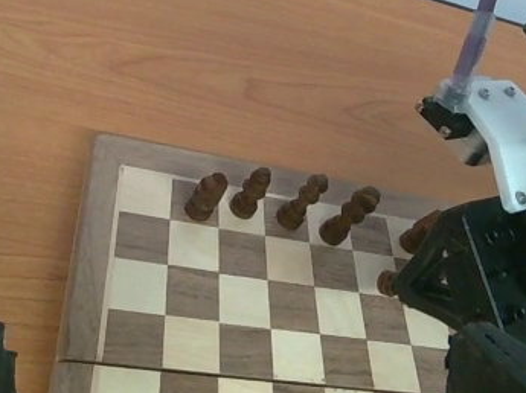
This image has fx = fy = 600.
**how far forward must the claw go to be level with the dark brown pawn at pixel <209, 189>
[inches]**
about 9.0 in

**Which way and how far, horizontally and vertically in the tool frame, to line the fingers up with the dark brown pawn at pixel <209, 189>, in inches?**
left: 0.5 in, down: 3.7 in

